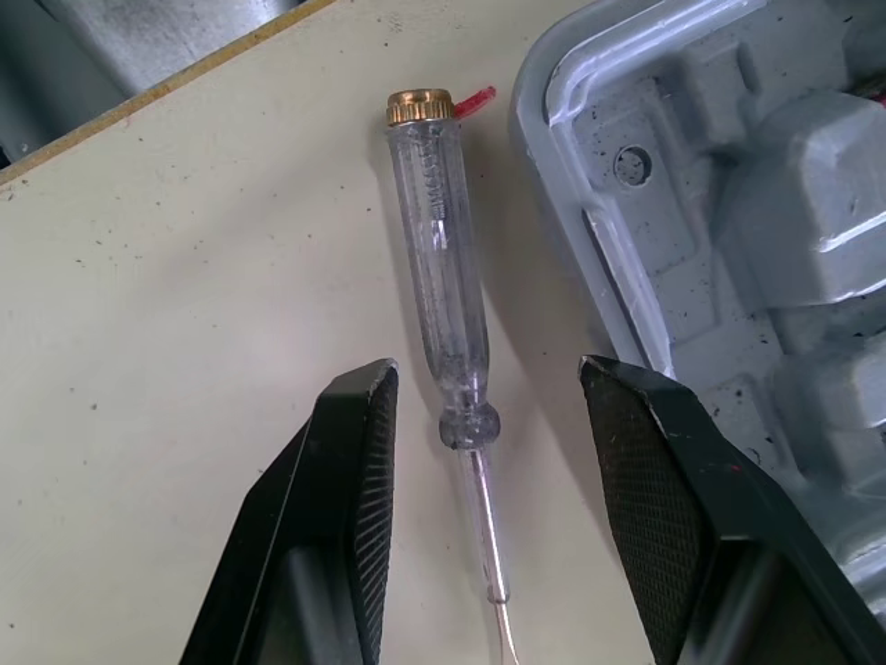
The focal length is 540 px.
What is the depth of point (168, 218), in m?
0.108
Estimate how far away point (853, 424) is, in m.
0.110
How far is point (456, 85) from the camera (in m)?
0.107
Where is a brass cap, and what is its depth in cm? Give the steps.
Position in the image: (410, 104)
Opposite edges: (387, 109), (451, 101)
Size in the image = sqrt((451 - 387)**2 + (109 - 101)**2) = 64 px
Real size ~ 1.2 cm
Depth = focal length * real size / size in the image = 540 * 1.2 / 64 = 10.1 cm
